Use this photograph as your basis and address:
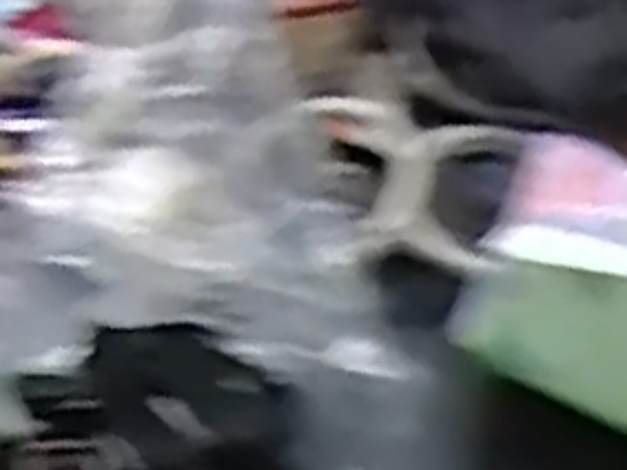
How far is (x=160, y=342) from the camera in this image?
53.4 centimetres

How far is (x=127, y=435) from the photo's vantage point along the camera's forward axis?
517 millimetres

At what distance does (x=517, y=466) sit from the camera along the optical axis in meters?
0.64

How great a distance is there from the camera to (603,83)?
2.053 feet

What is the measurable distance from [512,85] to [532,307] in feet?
0.80

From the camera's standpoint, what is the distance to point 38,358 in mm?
557

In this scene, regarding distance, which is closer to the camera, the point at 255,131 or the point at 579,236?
the point at 579,236

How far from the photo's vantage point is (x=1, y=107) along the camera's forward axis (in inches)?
28.42

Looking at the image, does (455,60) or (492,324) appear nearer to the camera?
(492,324)

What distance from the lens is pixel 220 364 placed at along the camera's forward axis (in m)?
0.54

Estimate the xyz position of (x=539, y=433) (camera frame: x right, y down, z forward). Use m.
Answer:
(0.098, 0.086, 0.629)

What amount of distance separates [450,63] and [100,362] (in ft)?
0.94

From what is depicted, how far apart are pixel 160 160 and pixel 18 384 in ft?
0.55

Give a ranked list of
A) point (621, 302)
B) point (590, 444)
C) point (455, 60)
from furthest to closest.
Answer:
1. point (455, 60)
2. point (590, 444)
3. point (621, 302)

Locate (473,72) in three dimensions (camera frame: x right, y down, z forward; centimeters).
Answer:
(8.2, -8.4, 75.3)

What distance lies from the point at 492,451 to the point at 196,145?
18.9 centimetres

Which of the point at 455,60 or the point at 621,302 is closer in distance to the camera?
the point at 621,302

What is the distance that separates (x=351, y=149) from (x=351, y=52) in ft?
0.29

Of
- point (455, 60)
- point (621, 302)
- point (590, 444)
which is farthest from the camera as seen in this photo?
point (455, 60)

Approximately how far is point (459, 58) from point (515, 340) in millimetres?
241

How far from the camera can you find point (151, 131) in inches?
25.03

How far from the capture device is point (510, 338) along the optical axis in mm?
548

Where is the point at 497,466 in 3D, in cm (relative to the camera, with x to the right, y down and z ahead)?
(8.0, 10.1, 63.4)
